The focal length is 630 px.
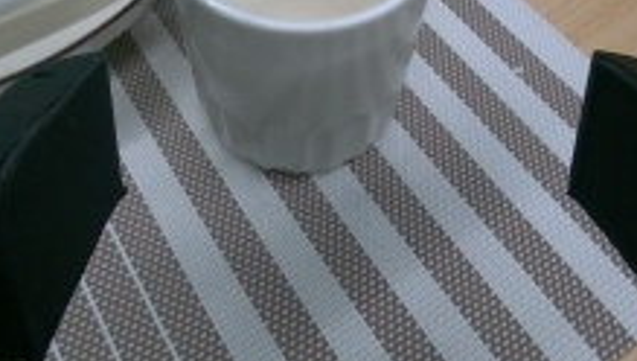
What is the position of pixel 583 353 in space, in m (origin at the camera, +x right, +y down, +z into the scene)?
(0.068, 0.044, 0.169)

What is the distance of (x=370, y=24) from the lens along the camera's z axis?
13.5 centimetres

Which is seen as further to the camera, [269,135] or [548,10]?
[548,10]

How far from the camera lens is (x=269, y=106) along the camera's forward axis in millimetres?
154

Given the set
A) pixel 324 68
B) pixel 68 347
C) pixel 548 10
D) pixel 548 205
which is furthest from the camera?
pixel 548 10

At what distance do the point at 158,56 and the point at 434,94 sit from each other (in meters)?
0.093

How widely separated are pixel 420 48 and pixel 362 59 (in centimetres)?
7.6

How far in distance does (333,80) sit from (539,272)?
8.2cm

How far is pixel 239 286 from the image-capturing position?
6.84 inches

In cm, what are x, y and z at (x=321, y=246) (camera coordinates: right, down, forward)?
(0.1, 1.8, 18.0)

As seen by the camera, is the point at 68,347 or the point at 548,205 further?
the point at 548,205

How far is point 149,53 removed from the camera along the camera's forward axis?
21.0 centimetres

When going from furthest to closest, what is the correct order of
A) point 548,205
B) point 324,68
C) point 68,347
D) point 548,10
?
1. point 548,10
2. point 548,205
3. point 68,347
4. point 324,68

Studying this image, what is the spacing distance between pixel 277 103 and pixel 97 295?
0.238 ft

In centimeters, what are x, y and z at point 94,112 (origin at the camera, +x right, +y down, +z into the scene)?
(-3.4, -1.0, 9.5)

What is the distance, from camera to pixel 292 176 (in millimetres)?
190

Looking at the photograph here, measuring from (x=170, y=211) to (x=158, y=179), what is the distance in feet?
0.038

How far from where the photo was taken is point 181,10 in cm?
14.2

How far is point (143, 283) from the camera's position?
17.4 centimetres

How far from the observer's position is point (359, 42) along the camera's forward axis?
138 millimetres

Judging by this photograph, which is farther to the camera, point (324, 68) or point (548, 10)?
point (548, 10)

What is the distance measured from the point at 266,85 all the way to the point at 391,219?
0.060 m

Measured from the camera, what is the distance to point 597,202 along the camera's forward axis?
10.1 centimetres
